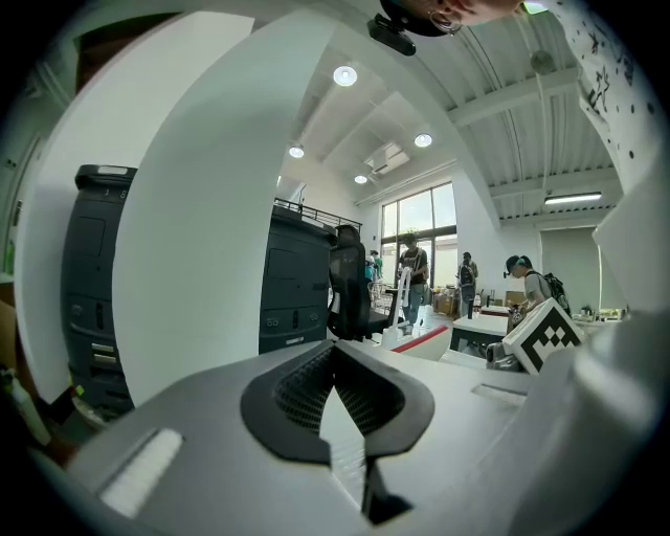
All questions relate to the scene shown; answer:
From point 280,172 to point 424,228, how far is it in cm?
599.5

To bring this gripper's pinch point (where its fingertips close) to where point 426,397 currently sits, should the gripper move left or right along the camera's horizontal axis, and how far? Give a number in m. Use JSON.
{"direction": "right", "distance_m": 0.026}

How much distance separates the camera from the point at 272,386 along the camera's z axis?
0.166 ft

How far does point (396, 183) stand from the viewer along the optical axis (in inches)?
212.98

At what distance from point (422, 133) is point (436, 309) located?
5037mm

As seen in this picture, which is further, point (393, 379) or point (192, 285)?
point (192, 285)

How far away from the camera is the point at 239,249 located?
18.3 centimetres

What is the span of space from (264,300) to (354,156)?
254.01 inches

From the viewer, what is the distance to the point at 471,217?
358.5 cm

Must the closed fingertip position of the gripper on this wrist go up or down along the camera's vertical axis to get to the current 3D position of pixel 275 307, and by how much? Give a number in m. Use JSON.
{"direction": "down", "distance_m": 0.125}

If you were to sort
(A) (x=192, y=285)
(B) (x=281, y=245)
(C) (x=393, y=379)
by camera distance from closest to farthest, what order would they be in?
(C) (x=393, y=379), (A) (x=192, y=285), (B) (x=281, y=245)

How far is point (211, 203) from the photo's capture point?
0.162 meters

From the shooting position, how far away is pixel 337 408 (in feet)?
1.031

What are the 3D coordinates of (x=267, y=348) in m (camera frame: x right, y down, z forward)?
(-0.283, 0.352, 0.596)

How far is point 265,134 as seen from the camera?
191 millimetres

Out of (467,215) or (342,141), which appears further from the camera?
(342,141)

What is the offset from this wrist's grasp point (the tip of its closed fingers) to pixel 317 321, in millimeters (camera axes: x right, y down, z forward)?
(-97, 250, 701)

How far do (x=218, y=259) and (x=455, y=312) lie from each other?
4.801m

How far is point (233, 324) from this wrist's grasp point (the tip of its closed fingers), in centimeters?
15.5

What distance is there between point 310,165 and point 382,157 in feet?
9.211

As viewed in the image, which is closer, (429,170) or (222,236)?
(222,236)

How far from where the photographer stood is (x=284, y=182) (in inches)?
216.16

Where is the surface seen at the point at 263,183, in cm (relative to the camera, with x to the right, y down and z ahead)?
(-10.0, -11.4, 19.7)

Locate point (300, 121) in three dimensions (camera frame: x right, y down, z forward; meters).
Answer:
(-1.093, -4.683, 4.071)

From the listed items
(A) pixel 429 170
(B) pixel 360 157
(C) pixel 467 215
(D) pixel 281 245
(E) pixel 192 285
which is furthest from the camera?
(B) pixel 360 157

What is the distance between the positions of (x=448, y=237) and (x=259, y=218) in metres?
5.637

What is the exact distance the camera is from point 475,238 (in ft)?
11.498
